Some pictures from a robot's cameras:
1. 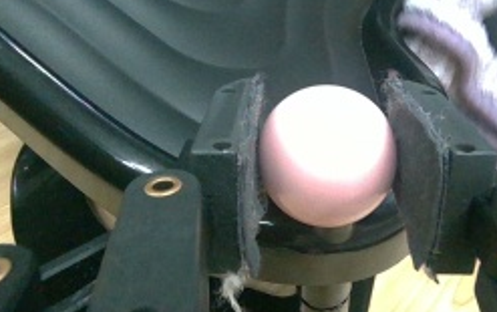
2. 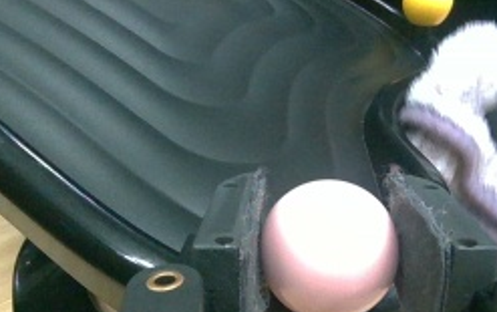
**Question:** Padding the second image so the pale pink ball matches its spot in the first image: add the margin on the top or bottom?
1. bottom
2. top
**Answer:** 1

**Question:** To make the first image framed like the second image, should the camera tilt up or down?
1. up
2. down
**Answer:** 1

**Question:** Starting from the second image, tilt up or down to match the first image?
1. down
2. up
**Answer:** 1

